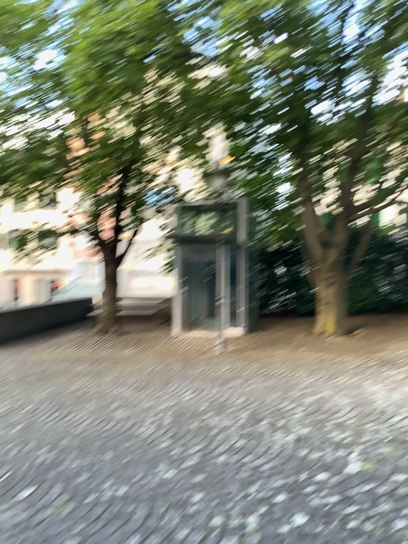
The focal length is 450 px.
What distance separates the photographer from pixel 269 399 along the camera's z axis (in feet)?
15.0

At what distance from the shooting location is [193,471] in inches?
127

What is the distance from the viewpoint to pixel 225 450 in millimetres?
3576

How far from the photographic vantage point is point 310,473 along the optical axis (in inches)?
121

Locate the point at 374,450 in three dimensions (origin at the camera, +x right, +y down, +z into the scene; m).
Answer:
(1.26, 1.36, 3.32)

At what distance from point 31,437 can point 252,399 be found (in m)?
2.14

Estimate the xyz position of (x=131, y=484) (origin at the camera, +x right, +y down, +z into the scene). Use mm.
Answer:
(-487, 1490, 3076)

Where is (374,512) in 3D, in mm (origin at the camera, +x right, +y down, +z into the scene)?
(944, 1360, 2492)

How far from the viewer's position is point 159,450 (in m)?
3.65

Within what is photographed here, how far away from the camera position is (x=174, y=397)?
15.9 feet

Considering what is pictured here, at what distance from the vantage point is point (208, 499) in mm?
2783

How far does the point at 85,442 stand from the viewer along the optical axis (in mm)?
3912

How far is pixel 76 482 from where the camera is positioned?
317 centimetres

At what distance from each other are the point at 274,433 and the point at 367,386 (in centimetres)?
139
